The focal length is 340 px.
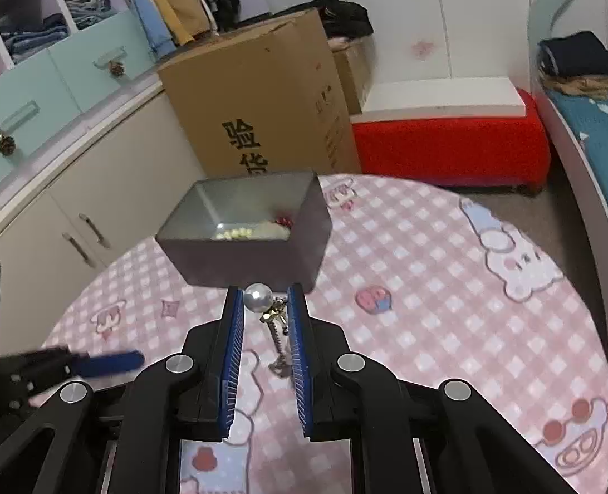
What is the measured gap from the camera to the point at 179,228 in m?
0.341

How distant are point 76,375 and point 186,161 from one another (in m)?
0.999

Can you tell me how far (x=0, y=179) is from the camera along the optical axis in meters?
0.603

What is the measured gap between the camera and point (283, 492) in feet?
0.610

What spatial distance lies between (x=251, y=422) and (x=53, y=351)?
0.167 m

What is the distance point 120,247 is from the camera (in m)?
0.885

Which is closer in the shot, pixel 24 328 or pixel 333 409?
pixel 333 409

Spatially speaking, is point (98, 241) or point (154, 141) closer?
point (98, 241)

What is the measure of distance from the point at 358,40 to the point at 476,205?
1152 millimetres

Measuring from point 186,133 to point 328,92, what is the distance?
1.596 feet

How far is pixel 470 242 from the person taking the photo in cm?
29.0

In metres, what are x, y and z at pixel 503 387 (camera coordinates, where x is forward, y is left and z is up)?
(0.194, -0.139, -0.098)

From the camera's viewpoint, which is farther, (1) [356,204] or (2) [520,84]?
(2) [520,84]

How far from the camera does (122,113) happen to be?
0.841m

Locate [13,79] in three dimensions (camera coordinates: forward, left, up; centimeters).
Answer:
(57.1, 74.5, 42.3)

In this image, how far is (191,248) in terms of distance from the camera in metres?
0.299

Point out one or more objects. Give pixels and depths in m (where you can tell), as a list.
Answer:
- cardboard box (269, 96): 0.858 m
- silver dangling chain (280, 344)
- pink checked tablecloth (436, 319): 0.250 m
- red bench (447, 146): 1.176 m
- pearl earring (259, 297)
- open dark jewelry box (252, 235)

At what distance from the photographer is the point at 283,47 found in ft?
2.454
